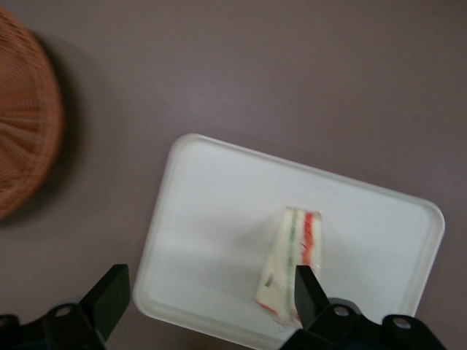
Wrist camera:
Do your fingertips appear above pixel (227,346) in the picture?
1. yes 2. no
1. yes

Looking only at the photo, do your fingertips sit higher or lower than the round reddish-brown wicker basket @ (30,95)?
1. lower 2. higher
1. lower

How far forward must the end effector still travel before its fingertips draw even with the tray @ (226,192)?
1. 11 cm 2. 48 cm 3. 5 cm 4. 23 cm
4. 23 cm

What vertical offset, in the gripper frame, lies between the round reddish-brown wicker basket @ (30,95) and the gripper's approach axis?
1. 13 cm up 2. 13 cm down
1. 13 cm up

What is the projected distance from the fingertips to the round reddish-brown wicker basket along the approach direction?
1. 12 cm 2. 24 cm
2. 24 cm

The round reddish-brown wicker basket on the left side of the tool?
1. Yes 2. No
1. Yes

